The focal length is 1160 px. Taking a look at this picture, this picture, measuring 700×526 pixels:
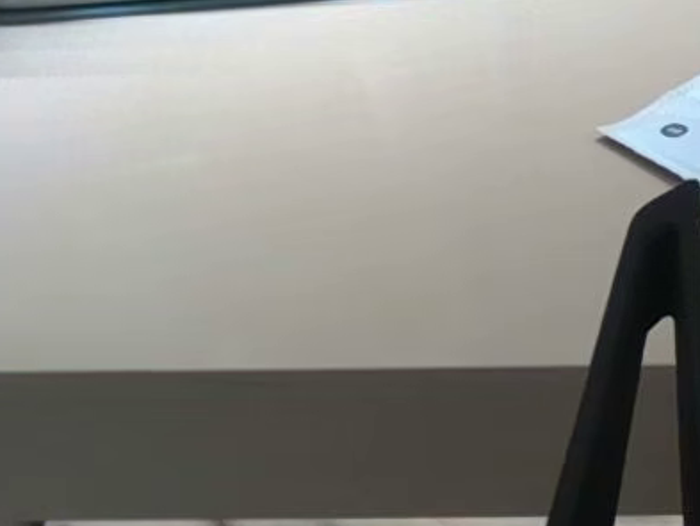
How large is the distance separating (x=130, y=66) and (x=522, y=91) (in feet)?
0.703

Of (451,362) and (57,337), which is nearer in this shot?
(451,362)

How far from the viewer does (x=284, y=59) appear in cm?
64.2

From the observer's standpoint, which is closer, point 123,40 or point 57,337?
point 57,337

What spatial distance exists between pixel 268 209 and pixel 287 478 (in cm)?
12.1

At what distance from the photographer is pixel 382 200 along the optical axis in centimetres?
53.1

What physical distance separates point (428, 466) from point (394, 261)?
0.087 m

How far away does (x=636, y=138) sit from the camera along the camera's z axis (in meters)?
0.527

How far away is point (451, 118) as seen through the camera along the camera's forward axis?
573 mm

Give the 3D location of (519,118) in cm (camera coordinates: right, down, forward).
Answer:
(8.2, -7.1, 56.4)

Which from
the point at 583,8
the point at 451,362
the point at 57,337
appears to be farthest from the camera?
the point at 583,8

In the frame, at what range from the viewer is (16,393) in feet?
1.629

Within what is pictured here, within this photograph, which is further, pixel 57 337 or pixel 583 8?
pixel 583 8

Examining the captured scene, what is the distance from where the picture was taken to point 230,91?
623mm

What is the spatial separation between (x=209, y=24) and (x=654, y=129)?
277mm

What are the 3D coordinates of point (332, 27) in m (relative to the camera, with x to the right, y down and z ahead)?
(-0.008, -0.130, 0.662)

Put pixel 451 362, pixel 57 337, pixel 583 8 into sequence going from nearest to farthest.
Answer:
pixel 451 362 < pixel 57 337 < pixel 583 8

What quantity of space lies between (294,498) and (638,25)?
0.306m

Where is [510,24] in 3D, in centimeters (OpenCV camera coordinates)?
(8.8, -13.1, 63.7)

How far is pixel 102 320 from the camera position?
502 mm

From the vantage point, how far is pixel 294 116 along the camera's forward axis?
0.596 m

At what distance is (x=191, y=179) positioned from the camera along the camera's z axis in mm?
568

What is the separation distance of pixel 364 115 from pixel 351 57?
56 millimetres
